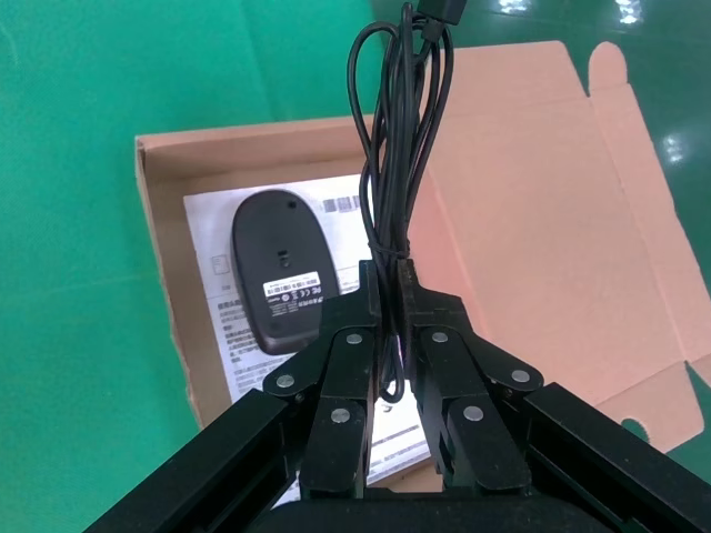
How far does the surface at <327, 116> lie from the point of view of this shot?
[A] 35.4 cm
[B] 19.3 cm

[A] 35.4 cm

Which one's nearer, the surface at <144, 40> or the surface at <33, 492>?
[A] the surface at <33, 492>
[B] the surface at <144, 40>

[A] the surface at <33, 492>

Range to the surface at <52, 215>?
[A] 27.1 cm
[B] 18.9 cm

[A] 27.1 cm

Please tell me the depth of the surface at <41, 238> as seen from the camera.
[A] 55.6 cm
[B] 116.3 cm
[C] 12.7 cm
[D] 26.6 cm

[D] 26.6 cm

Checking: how far is the surface at <29, 289> from my camera right now?
[A] 25.8 cm
[B] 13.5 cm

[A] 25.8 cm

What is the depth value of the surface at <296, 275>?
[A] 52.2 cm
[B] 9.1 cm
[C] 29.2 cm
[D] 16.3 cm

[C] 29.2 cm

Between the surface at <144, 40> and the surface at <29, 289>, what's the distance?
[A] 17.5 cm
[B] 10.7 cm
[C] 6.5 cm
[D] 28.6 cm

[A] 17.5 cm

